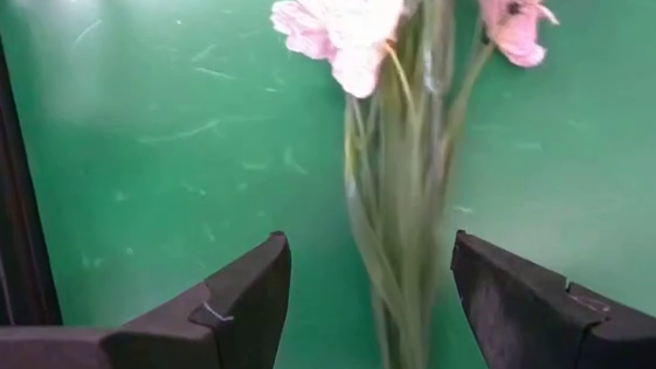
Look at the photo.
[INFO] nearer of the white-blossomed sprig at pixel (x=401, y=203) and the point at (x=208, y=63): the white-blossomed sprig at pixel (x=401, y=203)
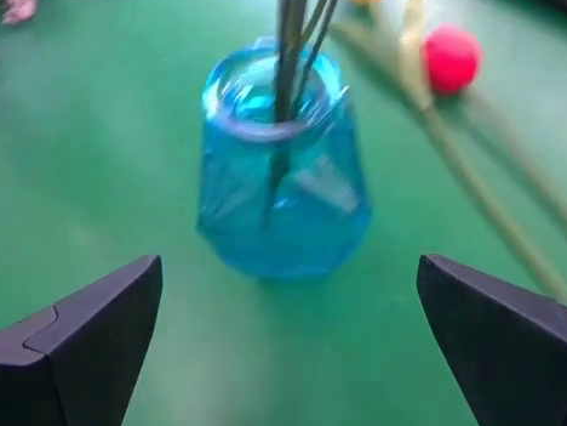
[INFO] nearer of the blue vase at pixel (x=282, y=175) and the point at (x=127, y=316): the point at (x=127, y=316)
